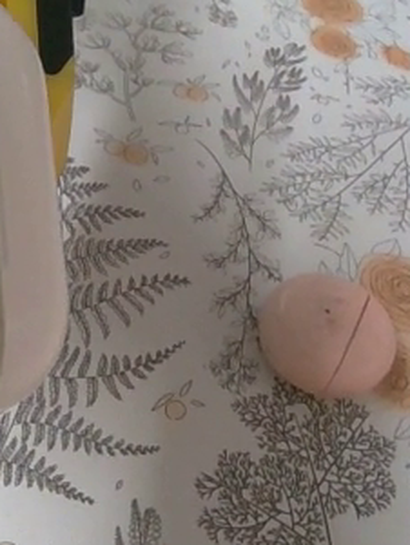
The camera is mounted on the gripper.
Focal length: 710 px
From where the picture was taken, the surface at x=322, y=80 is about 38.6 centimeters away.
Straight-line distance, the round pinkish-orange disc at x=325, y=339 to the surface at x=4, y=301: 18.2 centimeters.
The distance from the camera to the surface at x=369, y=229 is 32.4 centimeters.
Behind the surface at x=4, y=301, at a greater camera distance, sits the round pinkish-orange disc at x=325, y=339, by 16.8 centimeters.
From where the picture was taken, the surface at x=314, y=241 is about 31.1 centimeters away.
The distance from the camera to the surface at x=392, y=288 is 30.4 centimeters.
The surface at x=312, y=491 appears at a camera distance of 24.0 centimeters.
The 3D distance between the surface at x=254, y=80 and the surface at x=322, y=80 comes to 3.9 centimeters.
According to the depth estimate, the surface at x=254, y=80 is 37.2 centimeters from the camera.
